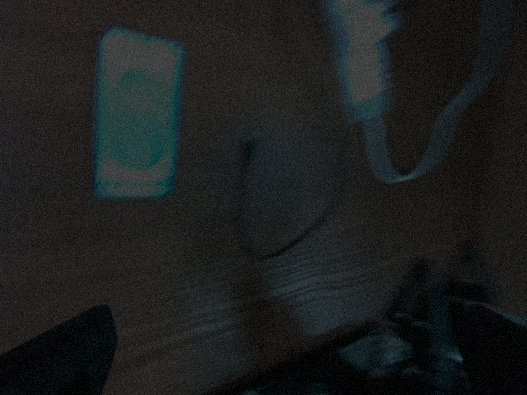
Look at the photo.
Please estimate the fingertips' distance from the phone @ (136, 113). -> approx 30.1 cm
